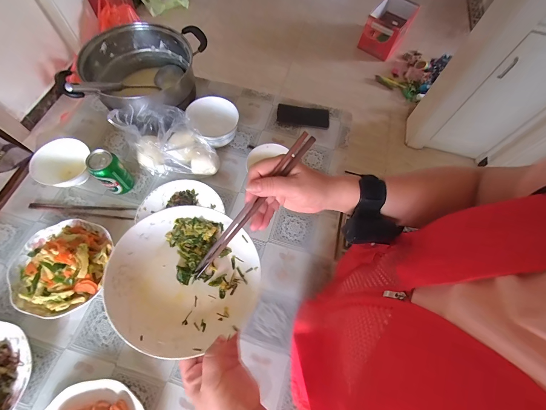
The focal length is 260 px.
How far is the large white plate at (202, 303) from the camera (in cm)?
37.2
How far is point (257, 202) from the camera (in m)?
0.347
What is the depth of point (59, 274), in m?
0.516
